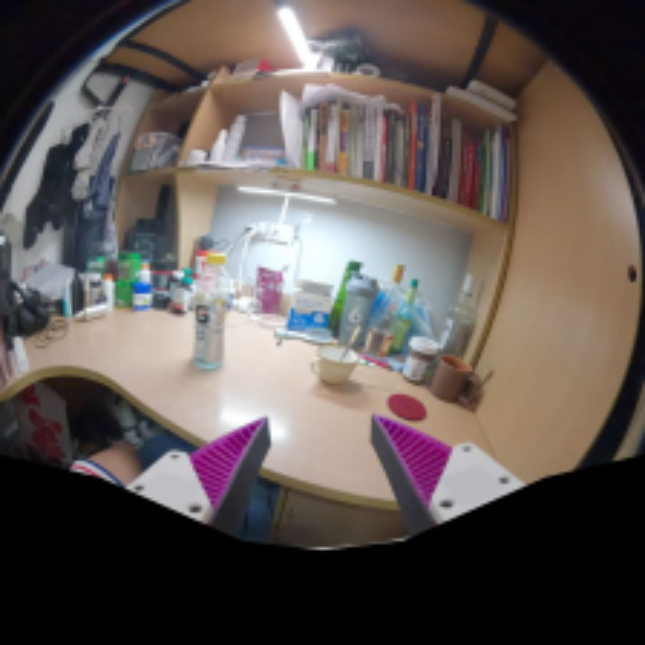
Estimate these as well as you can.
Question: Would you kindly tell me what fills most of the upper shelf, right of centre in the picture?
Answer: A row of books.

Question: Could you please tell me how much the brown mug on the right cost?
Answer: Sorry, the photo can't show that.

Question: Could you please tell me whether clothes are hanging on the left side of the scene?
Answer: Yes, they are.

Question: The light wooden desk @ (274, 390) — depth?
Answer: approx. 48.0 cm

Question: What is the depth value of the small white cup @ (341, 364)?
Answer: approx. 51.8 cm

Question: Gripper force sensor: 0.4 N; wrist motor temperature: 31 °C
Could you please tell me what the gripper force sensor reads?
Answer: 0.4 N

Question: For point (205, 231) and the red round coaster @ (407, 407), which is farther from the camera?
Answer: point (205, 231)

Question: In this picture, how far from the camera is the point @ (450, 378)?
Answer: approx. 55.9 cm

